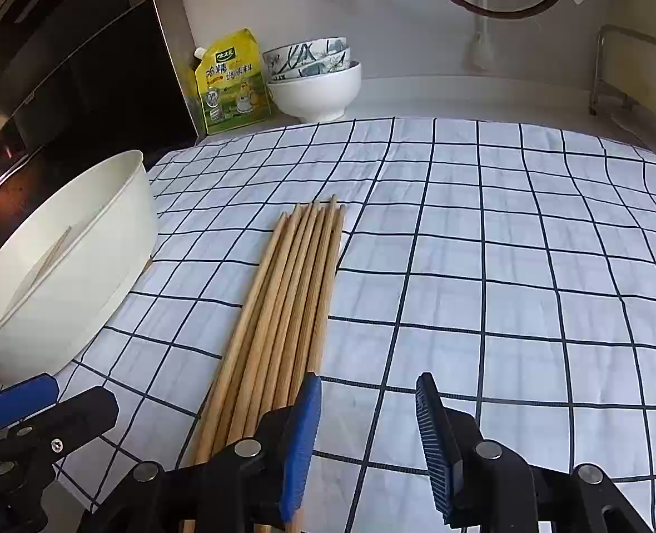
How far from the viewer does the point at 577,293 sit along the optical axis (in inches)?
6.59

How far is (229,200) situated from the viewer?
33.7cm

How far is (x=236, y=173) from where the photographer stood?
38.5 centimetres

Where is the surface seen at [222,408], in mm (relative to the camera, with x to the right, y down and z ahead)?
(-56, 71, 159)

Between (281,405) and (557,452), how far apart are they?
133mm

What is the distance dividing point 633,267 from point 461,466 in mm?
214

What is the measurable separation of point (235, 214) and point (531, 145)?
0.303 metres

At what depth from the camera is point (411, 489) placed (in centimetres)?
11.7

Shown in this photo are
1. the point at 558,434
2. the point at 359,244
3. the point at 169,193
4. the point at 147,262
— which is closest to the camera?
the point at 558,434

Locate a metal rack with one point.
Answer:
(639, 94)

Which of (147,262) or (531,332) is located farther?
(147,262)

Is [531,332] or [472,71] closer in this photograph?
[531,332]

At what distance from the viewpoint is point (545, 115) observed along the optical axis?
395 mm

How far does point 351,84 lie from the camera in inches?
16.42

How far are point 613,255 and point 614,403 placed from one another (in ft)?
0.393

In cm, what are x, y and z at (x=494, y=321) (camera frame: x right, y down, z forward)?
(9.0, 2.9, 16.9)

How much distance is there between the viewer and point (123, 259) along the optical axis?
0.241 m

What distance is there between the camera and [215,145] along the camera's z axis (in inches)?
18.40
